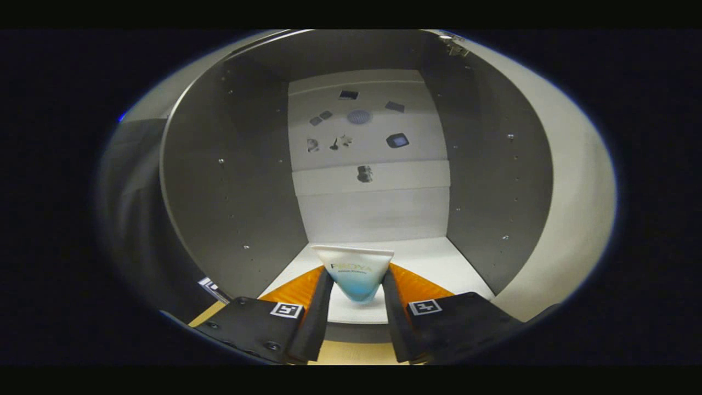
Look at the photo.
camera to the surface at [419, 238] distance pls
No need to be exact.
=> around 46 centimetres
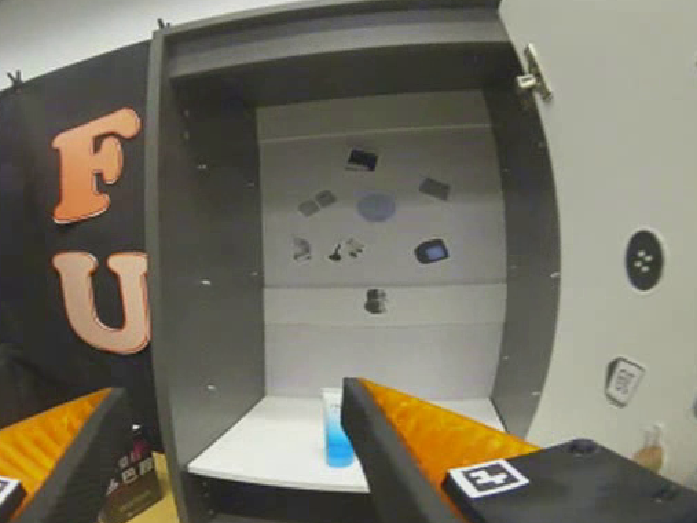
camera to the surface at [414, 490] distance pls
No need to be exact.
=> around 9 centimetres
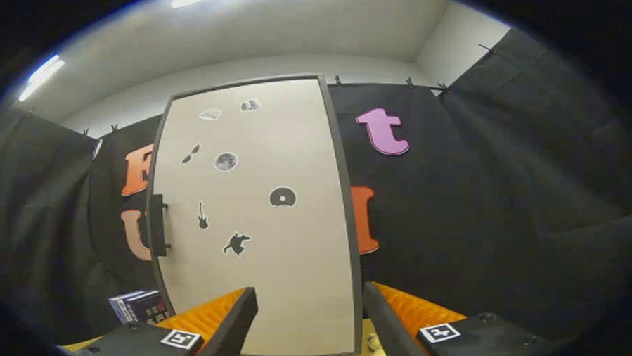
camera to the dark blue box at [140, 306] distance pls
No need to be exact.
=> around 43 centimetres
